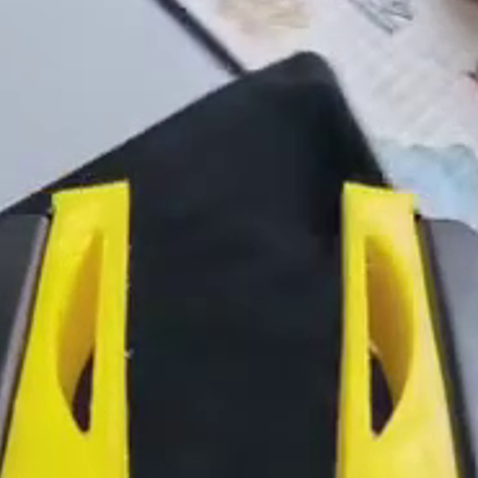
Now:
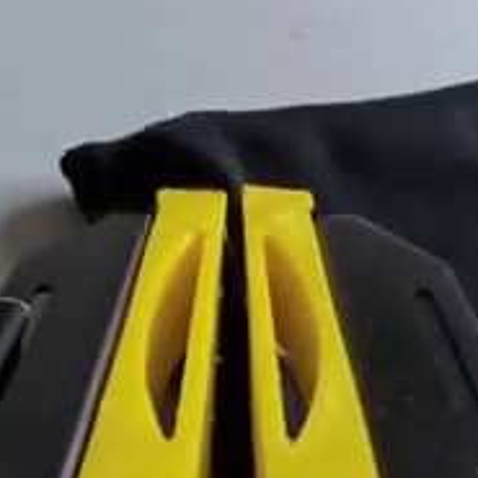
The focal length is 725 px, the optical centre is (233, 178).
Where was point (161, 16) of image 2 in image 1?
out of view
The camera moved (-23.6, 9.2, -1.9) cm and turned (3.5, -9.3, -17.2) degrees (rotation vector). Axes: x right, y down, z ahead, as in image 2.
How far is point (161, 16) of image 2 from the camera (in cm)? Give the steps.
In image 1: out of view, so can't triangulate
Depth by eye ≈ 34.7 cm
